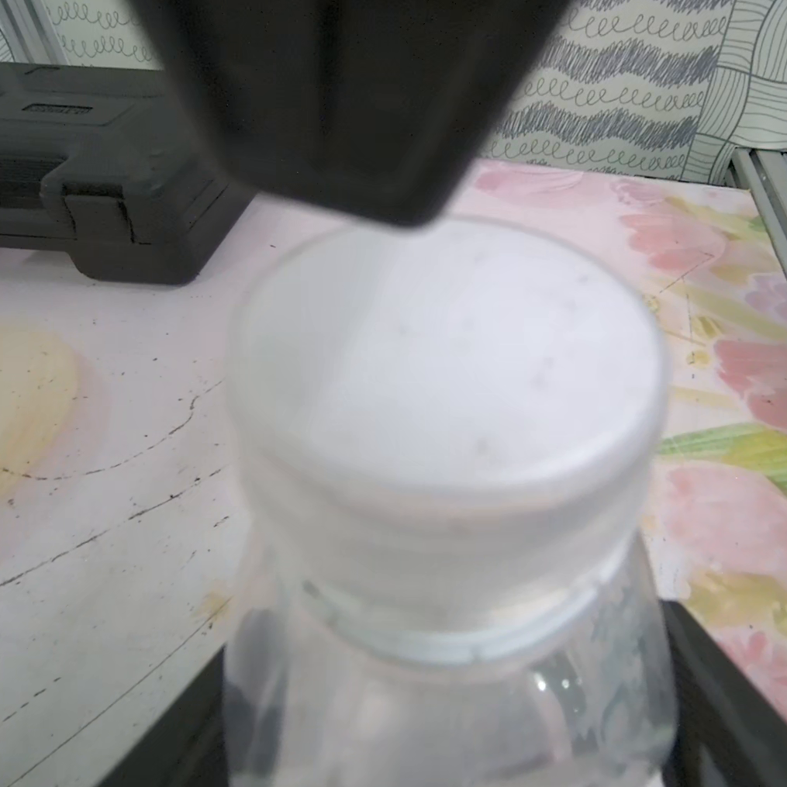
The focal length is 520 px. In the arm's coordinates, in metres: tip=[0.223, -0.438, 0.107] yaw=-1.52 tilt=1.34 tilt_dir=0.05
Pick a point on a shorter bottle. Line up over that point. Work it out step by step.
Shorter bottle: at (487, 491)
Spot straight below the gripper: (472, 781)
Gap right in the image ≈ 0.003 m
Gap up in the image ≈ -0.016 m (as if seen from straight overhead; perspective puts the point's pixel above the landing spot)
Image right, in the arm's axes = (cos(yaw), sin(yaw)) = (cos(-1.52), sin(-1.52)) = (0.051, -0.999)
Image up, in the arm's axes = (-sin(yaw), cos(yaw)) = (0.999, 0.051)
Move = gap right · image right + gap up · image up = 0.003 · (0.051, -0.999) + (-0.016) · (0.999, 0.051) = (-0.016, -0.004) m
New position = tip + move = (0.223, -0.438) + (-0.016, -0.004) = (0.207, -0.442) m
Length of the move = √((-0.016)² + (-0.004)²) = 0.016 m
Lined up already (within 0.02 m)? 0.016 < 0.02, so yes
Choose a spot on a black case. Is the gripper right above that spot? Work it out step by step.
Black case: at (43, 158)
Spot straight below the gripper: (472, 781)
Gap right in the image ≈ -0.255 m
Gap up in the image ≈ 0.267 m
Image right, in the arm's axes = (cos(yaw), sin(yaw)) = (cos(-1.52), sin(-1.52)) = (0.051, -0.999)
Image up, in the arm's axes = (-sin(yaw), cos(yaw)) = (0.999, 0.051)
Move = gap right · image right + gap up · image up = -0.255 · (0.051, -0.999) + 0.267 · (0.999, 0.051) = (0.254, 0.268) m
New position = tip + move = (0.223, -0.438) + (0.254, 0.268) = (0.477, -0.170) m
Length of the move = √(0.254² + 0.268²) = 0.369 m
Lined up (within 0.02 m)? 0.369 ≥ 0.02, so no
